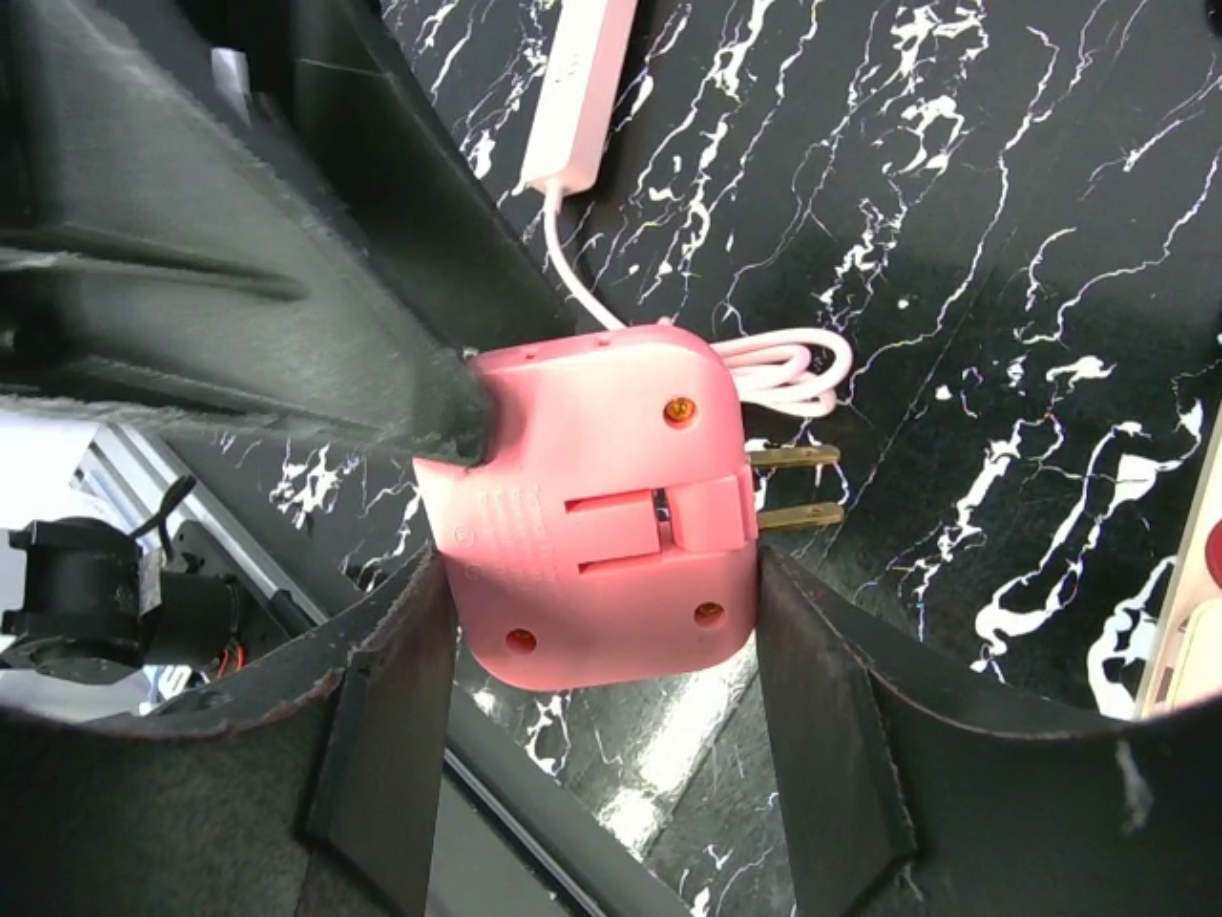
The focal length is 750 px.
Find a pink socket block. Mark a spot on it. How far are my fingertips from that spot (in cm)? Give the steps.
Where the fingertips would meet: pixel (609, 564), depth ≈ 14.9 cm
Pink socket block: pixel (579, 591), depth ≈ 13.5 cm
Forward = object depth - fingertip depth = 13.5 - 14.9 = -1.4 cm
Right of the fingertips ≈ -0.5 cm
Down from the fingertips ≈ 0.3 cm
Straight-line distance = sqrt(forward^2 + right^2 + down^2) = sqrt((-1.4)^2 + (-0.5)^2 + 0.3^2) = 1.5 cm
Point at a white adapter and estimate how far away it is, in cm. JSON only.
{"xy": [569, 125], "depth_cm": 44.4}
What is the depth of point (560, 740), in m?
0.385
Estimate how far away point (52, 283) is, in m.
0.113
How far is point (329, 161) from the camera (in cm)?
14.8
